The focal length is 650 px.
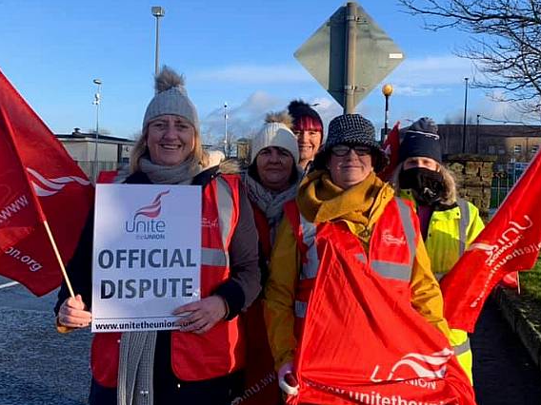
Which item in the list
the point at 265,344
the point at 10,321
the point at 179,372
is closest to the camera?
the point at 179,372

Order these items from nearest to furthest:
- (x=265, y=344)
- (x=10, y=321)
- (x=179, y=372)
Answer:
(x=179, y=372)
(x=265, y=344)
(x=10, y=321)

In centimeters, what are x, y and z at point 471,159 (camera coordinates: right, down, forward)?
(358, -77, 1132)

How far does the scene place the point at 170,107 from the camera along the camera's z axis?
275 cm

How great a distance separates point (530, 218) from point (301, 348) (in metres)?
1.42

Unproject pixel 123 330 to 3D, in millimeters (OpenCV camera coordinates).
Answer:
(-563, 491, 2515)

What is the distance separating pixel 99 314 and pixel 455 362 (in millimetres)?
1453

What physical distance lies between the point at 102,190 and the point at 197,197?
0.37 metres

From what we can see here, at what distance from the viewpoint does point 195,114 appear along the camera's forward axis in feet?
9.30

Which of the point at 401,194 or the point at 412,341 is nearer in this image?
the point at 412,341

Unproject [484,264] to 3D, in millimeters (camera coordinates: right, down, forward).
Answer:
(1018, 297, 3038)

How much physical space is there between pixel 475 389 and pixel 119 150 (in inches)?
1431

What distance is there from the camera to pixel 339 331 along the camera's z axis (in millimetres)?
2581

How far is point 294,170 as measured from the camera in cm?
346

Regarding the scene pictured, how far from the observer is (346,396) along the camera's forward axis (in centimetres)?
256

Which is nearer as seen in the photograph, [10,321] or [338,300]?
[338,300]

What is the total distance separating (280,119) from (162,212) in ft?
3.97

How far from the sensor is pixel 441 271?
314 cm

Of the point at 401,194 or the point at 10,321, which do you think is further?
the point at 10,321

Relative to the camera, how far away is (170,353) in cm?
255

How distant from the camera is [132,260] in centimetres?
255

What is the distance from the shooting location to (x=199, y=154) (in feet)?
9.28

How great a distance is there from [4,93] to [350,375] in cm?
185
